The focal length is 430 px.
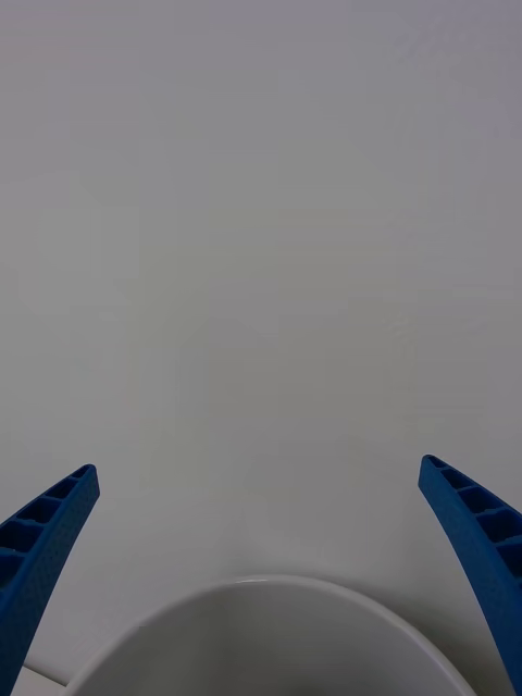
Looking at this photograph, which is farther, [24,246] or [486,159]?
[24,246]

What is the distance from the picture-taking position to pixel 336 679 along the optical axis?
26.1 cm

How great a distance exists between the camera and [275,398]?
0.874 feet

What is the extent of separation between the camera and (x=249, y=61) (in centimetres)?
24.3

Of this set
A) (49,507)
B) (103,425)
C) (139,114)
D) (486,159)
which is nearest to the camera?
(49,507)

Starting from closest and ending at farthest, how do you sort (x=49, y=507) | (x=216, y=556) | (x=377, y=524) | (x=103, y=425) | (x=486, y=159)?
1. (x=49, y=507)
2. (x=486, y=159)
3. (x=377, y=524)
4. (x=216, y=556)
5. (x=103, y=425)

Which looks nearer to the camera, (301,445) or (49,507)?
(49,507)

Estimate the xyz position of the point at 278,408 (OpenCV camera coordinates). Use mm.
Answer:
(12, 37, 266)

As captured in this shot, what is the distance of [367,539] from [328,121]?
243 mm

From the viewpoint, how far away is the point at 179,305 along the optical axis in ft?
0.934

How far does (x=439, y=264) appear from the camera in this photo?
21.9 centimetres

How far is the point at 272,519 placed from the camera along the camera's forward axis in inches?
11.08

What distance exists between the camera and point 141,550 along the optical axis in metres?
0.336

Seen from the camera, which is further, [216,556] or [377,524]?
[216,556]

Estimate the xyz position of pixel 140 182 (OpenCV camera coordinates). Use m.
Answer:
(-0.079, -0.112, 0.284)

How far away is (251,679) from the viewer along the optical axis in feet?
0.926

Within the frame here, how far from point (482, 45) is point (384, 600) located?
0.995 feet

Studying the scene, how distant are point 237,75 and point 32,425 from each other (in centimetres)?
31.1

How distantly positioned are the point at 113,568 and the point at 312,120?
364 mm

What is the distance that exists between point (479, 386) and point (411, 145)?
0.423 feet

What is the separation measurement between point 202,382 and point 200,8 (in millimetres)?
227

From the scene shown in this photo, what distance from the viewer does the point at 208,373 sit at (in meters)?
0.283

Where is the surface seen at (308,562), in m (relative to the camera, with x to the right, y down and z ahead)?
(0.032, 0.139, 0.276)
